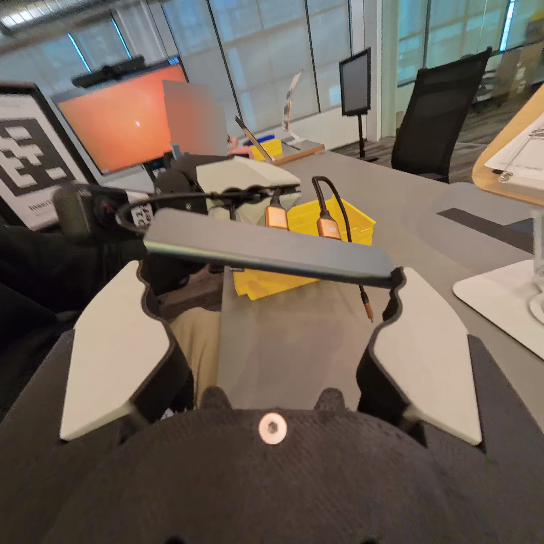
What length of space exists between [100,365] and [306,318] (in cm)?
37.2

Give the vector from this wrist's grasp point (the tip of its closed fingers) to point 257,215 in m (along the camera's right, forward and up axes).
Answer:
(-0.012, 0.039, 0.035)

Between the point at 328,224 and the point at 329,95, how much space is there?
5589mm

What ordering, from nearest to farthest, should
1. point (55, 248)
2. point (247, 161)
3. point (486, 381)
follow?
point (486, 381), point (247, 161), point (55, 248)

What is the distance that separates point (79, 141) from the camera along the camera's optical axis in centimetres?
310.1

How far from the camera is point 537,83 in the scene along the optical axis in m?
4.305

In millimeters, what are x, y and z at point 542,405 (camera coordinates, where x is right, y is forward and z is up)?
(279, 235, -138)

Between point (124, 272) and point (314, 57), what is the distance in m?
5.638

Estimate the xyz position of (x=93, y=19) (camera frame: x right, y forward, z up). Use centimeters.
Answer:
(-261.9, 335.7, 371.1)

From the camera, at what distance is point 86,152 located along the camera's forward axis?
126.42 inches

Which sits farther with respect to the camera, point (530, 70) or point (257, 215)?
point (530, 70)

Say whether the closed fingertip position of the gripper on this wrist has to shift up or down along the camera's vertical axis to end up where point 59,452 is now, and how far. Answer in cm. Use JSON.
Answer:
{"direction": "down", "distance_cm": 4.8}

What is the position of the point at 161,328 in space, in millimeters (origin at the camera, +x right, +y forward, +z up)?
(-37, 77, -19)

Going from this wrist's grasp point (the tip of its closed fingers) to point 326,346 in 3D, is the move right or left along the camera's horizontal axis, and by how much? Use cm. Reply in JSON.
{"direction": "right", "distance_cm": 8.5}

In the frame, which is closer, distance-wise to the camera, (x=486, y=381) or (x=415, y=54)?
(x=486, y=381)

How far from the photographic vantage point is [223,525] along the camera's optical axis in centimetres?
3.8

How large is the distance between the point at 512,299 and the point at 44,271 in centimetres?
68.7

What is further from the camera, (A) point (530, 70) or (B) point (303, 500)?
(A) point (530, 70)

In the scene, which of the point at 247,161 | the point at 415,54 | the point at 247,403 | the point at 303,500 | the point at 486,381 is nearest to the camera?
the point at 303,500

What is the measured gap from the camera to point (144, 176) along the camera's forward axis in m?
4.055

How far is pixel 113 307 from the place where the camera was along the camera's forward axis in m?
0.085

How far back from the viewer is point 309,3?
12.301 feet

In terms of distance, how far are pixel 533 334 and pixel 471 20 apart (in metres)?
6.685

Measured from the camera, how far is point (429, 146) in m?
1.091

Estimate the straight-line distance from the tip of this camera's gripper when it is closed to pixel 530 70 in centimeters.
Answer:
720.8

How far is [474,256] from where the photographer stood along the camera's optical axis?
0.429m

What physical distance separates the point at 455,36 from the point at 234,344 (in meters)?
6.647
